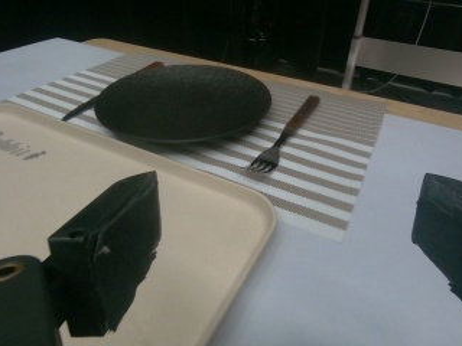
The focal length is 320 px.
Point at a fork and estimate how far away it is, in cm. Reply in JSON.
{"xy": [264, 163], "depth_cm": 31.8}
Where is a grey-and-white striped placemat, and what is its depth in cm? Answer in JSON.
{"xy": [312, 188], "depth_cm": 29.2}
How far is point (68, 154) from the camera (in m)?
0.314
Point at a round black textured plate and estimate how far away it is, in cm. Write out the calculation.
Location: (179, 103)
Edges: (96, 103), (269, 103)
Size in the image = 269 - 96 = 173 px
Physical size ≈ 20.3 cm
Depth = focal length * physical size / size in the image = 320 * 20.3 / 173 = 37.5 cm
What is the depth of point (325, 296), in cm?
20.7
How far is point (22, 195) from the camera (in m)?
0.268
